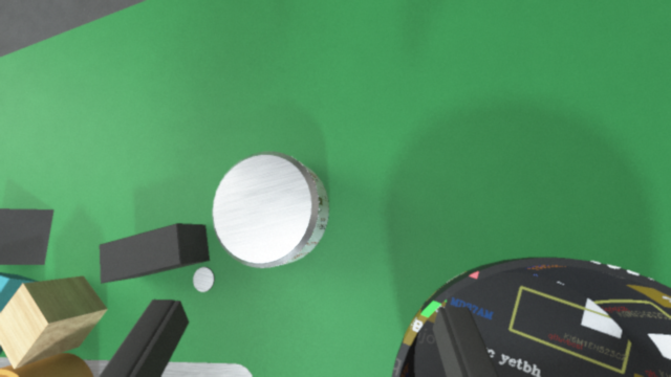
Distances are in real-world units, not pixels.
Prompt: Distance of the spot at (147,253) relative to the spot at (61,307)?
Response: 96 mm

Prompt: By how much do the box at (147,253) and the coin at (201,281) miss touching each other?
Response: 4 mm

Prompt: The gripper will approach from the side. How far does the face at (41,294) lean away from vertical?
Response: 0°

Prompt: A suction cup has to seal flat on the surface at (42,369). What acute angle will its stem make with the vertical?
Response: 86°

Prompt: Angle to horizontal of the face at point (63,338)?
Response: 90°

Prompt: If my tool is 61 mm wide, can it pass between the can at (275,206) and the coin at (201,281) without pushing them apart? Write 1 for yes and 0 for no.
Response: 0

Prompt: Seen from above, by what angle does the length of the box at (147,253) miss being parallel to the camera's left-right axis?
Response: 13°

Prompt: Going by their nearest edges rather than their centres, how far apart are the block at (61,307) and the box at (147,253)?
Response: 42 mm

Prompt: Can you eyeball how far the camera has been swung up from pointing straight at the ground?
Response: 17°

